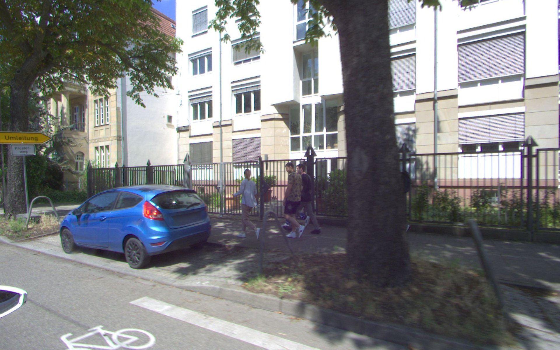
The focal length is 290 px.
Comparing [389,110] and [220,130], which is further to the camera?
[220,130]

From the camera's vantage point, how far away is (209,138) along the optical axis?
61.7ft

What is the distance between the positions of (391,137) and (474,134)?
34.4 ft

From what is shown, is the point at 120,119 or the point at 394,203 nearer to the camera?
the point at 394,203

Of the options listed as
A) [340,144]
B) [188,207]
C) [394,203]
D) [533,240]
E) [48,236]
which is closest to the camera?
[394,203]

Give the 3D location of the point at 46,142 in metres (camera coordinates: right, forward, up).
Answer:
(-7.95, 9.75, 1.24)

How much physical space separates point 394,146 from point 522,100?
11.0 meters

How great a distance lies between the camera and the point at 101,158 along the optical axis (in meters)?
25.5

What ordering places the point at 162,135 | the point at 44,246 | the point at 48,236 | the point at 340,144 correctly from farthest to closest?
the point at 162,135, the point at 340,144, the point at 48,236, the point at 44,246

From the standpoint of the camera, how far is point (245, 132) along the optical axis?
57.0 feet

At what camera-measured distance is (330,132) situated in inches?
734

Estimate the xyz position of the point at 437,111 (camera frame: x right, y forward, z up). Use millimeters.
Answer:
(6674, 12138, 2805)

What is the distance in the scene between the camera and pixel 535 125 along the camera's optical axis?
35.0ft

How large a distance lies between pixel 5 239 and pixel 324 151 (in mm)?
12897

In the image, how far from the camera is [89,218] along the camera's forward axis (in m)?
5.96

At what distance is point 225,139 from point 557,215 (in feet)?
51.0

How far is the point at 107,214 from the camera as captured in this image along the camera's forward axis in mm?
5647

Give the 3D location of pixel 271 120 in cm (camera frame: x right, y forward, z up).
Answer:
(-51, 1642, 330)

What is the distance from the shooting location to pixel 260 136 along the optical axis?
16.8 metres

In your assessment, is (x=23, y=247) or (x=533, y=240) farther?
(x=23, y=247)

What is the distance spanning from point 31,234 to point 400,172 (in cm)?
1023

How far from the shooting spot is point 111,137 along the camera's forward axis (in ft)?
80.4

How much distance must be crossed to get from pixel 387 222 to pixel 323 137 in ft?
47.0
